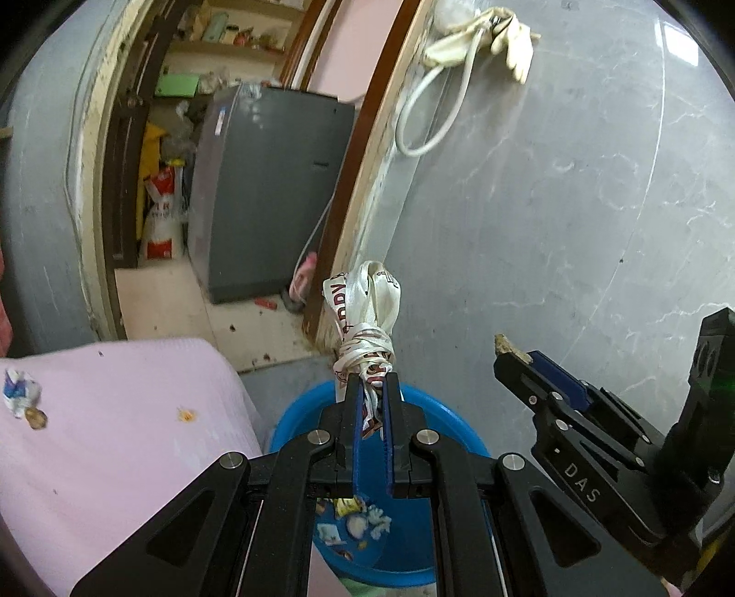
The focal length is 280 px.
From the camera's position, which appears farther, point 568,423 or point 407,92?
point 407,92

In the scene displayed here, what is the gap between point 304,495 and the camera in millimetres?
55

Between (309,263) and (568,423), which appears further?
(309,263)

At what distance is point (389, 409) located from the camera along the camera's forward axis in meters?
0.093

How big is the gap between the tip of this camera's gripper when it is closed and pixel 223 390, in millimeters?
130

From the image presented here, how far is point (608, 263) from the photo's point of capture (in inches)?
15.87

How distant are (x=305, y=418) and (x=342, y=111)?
3.468 feet

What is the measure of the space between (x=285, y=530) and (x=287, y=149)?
1049mm

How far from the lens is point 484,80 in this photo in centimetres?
51.3

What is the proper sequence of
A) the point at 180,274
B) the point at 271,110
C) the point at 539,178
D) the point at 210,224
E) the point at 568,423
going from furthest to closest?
the point at 180,274 → the point at 210,224 → the point at 271,110 → the point at 539,178 → the point at 568,423

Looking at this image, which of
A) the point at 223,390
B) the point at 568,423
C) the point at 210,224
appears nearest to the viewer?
the point at 568,423

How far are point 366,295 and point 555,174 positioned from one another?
0.585m

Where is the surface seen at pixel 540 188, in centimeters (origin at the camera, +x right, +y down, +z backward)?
(37.4, -26.3, -49.1)

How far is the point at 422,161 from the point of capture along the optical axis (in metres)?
0.726

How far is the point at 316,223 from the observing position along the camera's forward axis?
44.12 inches

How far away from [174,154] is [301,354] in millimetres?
1217

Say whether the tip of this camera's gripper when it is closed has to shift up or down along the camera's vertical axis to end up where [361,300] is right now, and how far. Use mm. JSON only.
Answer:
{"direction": "up", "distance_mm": 39}

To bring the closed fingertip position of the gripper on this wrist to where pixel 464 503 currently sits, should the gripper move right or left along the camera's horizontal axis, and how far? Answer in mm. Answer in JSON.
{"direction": "right", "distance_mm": 22}

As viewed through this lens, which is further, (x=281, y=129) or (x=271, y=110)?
(x=281, y=129)

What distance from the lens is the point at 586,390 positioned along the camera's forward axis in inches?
5.37

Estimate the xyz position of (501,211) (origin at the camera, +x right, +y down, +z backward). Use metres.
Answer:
(0.308, -0.227, -0.577)

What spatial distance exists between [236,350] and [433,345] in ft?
2.099

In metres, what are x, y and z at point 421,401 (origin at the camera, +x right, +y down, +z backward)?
(0.073, 0.128, -0.374)

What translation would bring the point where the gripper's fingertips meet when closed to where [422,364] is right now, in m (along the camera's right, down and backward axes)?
(0.160, 0.129, -0.690)

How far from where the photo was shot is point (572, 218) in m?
0.450

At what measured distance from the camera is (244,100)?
63.9 cm

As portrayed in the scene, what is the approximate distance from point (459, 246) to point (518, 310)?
0.223m
